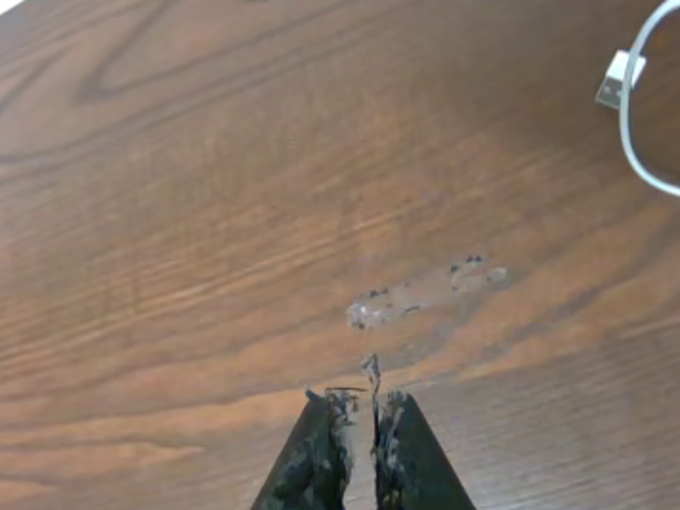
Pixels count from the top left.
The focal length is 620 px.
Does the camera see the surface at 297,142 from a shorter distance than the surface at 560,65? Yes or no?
No

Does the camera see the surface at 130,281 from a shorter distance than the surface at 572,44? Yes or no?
No

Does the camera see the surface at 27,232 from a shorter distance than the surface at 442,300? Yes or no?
No

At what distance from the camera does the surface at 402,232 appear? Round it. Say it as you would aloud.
Thirty-one centimetres

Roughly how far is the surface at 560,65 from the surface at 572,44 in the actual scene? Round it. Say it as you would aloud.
One centimetre

